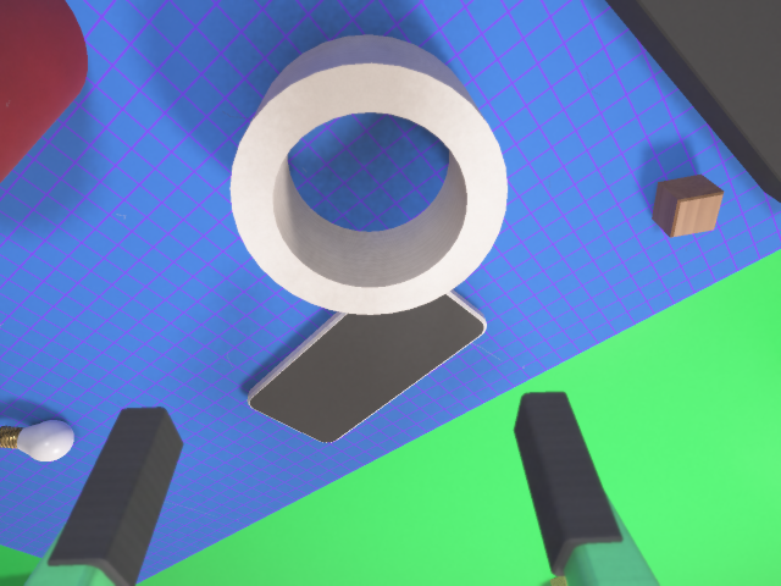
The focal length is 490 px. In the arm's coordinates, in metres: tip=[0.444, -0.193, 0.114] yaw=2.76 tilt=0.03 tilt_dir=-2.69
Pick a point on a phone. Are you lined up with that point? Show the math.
Phone: at (363, 365)
Where the gripper would land: (353, 159)
Offset right in the image: about -0.003 m
Offset up in the image: about -0.129 m
Image right, in the arm's axes = (cos(yaw), sin(yaw)) = (cos(2.76), sin(2.76)) = (-0.928, 0.372)
Image up, in the arm's axes = (-sin(yaw), cos(yaw)) = (-0.372, -0.928)
Move = offset right * image right + offset up * image up = -0.003 * (-0.928, 0.372) + (-0.129) * (-0.372, -0.928) = (0.051, 0.119) m
New position = tip + move = (0.444, -0.193) + (0.051, 0.119) = (0.495, -0.074) m
Length of the move = sqrt(0.051^2 + 0.119^2) = 0.129 m
Lined up (within 0.02 m)? 0.129 >= 0.02, so no
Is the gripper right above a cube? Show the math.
Cube: at (687, 205)
Where the gripper would land: (353, 159)
Offset right in the image: about 0.156 m
Offset up in the image: about -0.021 m
Image right, in the arm's axes = (cos(yaw), sin(yaw)) = (cos(2.76), sin(2.76)) = (-0.928, 0.372)
Image up, in the arm's axes = (-sin(yaw), cos(yaw)) = (-0.372, -0.928)
Move = offset right * image right + offset up * image up = 0.156 * (-0.928, 0.372) + (-0.021) * (-0.372, -0.928) = (-0.137, 0.078) m
New position = tip + move = (0.444, -0.193) + (-0.137, 0.078) = (0.307, -0.115) m
Length of the move = sqrt((-0.137)^2 + 0.078^2) = 0.158 m
Lined up (within 0.02 m)? 0.158 >= 0.02, so no
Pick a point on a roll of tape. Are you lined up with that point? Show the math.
Roll of tape: at (361, 256)
Where the gripper would land: (353, 159)
Offset right in the image: about 0.002 m
Offset up in the image: about -0.039 m
Image right, in the arm's axes = (cos(yaw), sin(yaw)) = (cos(2.76), sin(2.76)) = (-0.928, 0.372)
Image up, in the arm's axes = (-sin(yaw), cos(yaw)) = (-0.372, -0.928)
Move = offset right * image right + offset up * image up = 0.002 * (-0.928, 0.372) + (-0.039) * (-0.372, -0.928) = (0.013, 0.037) m
New position = tip + move = (0.444, -0.193) + (0.013, 0.037) = (0.457, -0.156) m
Length of the move = sqrt(0.013^2 + 0.037^2) = 0.039 m
Lined up (within 0.02 m)? 0.039 >= 0.02, so no
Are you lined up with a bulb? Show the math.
Bulb: at (39, 440)
Where the gripper would land: (353, 159)
Offset right in the image: about -0.212 m
Offset up in the image: about -0.168 m
Image right, in the arm's axes = (cos(yaw), sin(yaw)) = (cos(2.76), sin(2.76)) = (-0.928, 0.372)
Image up, in the arm's axes = (-sin(yaw), cos(yaw)) = (-0.372, -0.928)
Move = offset right * image right + offset up * image up = -0.212 * (-0.928, 0.372) + (-0.168) * (-0.372, -0.928) = (0.259, 0.077) m
New position = tip + move = (0.444, -0.193) + (0.259, 0.077) = (0.703, -0.116) m
Length of the move = sqrt(0.259^2 + 0.077^2) = 0.270 m
Lined up (within 0.02 m)? 0.270 >= 0.02, so no
